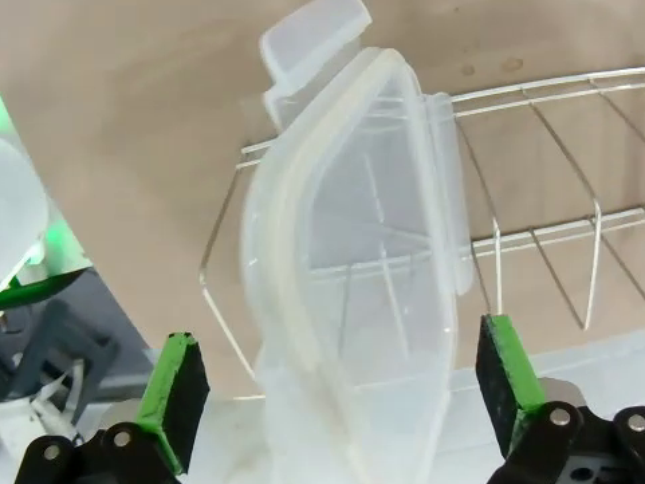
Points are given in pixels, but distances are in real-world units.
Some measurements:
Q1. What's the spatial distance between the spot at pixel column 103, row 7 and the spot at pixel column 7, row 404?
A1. roughly 169.7 cm

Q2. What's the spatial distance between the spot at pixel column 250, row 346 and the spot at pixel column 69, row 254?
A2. roughly 28.3 cm

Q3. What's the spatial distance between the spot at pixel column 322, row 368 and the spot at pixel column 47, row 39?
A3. roughly 23.2 cm

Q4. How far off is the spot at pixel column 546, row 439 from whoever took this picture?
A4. roughly 8.3 cm

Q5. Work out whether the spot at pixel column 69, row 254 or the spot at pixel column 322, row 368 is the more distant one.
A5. the spot at pixel column 69, row 254

